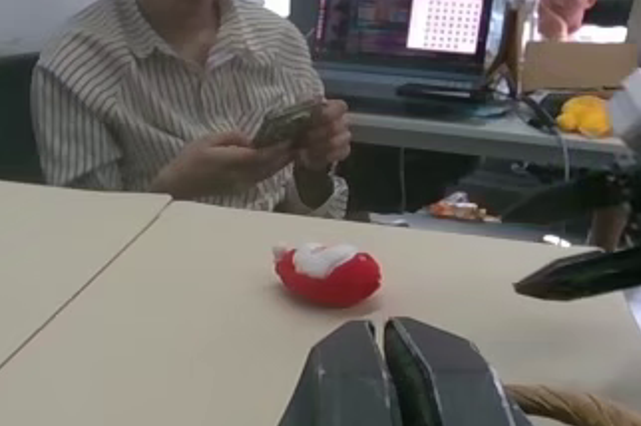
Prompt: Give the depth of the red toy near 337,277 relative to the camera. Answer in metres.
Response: About 0.573 metres.

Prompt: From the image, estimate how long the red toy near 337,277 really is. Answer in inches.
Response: I'd put the red toy near 337,277 at 3.0 inches.

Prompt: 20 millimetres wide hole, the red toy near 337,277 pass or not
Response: Nope.

